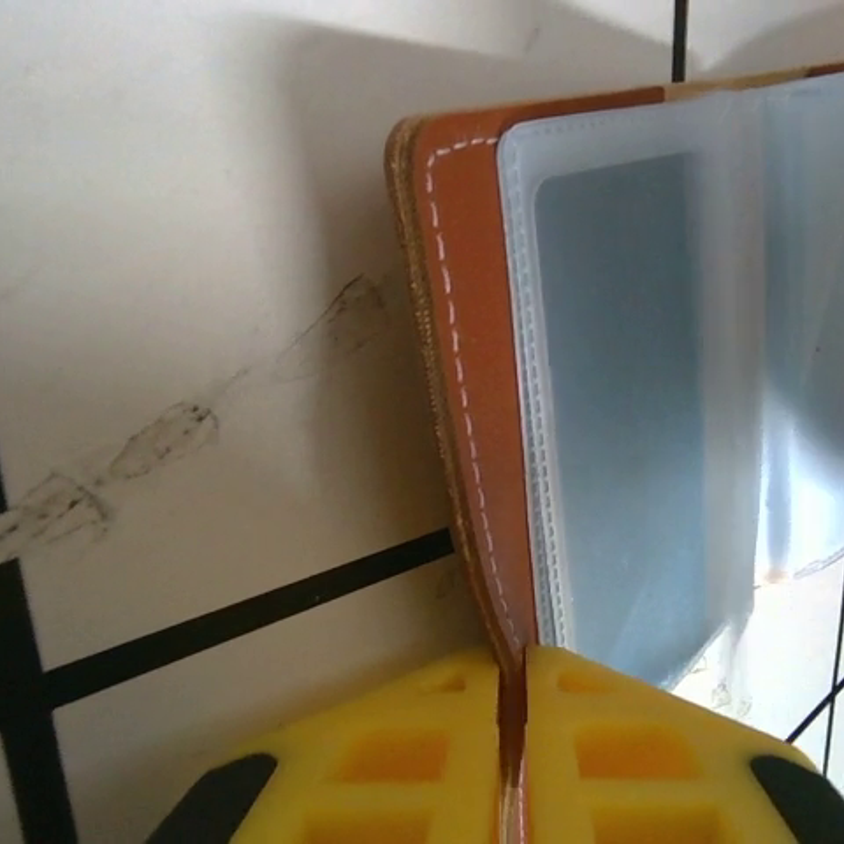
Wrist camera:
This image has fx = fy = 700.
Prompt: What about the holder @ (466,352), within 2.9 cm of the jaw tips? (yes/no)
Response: No.

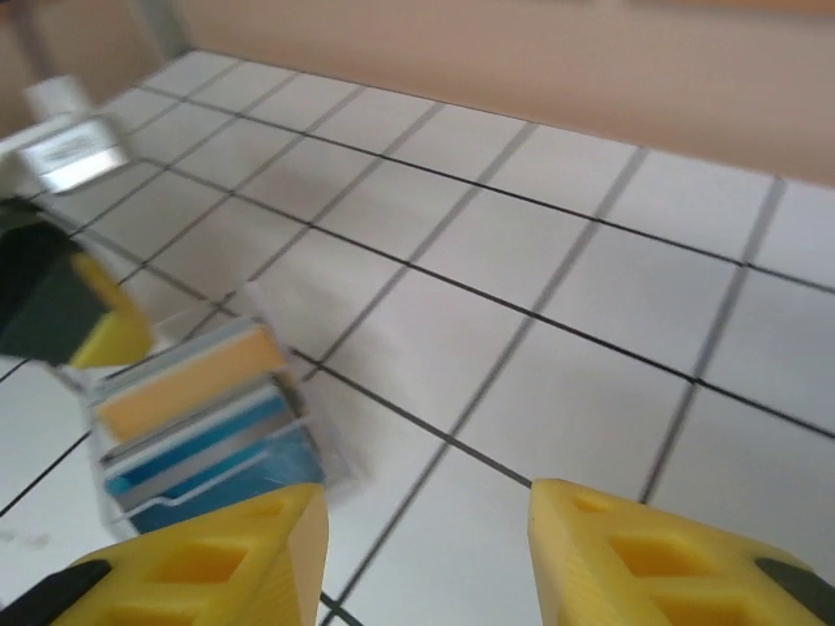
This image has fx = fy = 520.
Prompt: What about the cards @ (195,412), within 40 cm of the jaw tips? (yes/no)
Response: Yes.

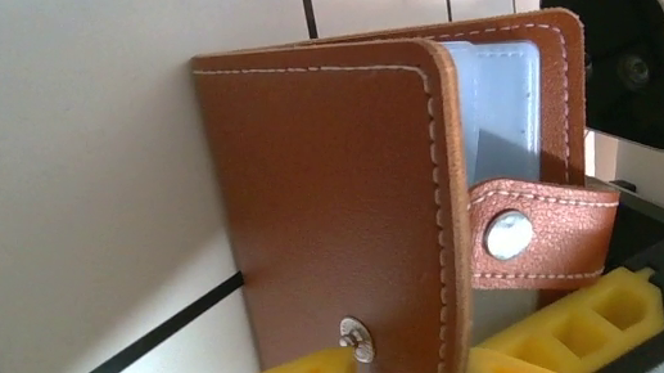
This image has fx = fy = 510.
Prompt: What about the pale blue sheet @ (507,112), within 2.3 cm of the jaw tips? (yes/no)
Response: No.

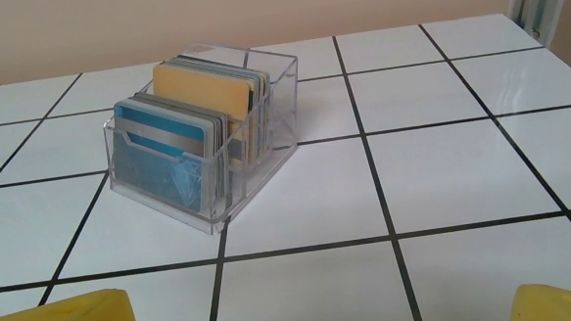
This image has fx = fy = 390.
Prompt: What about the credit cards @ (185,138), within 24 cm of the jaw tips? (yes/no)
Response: Yes.

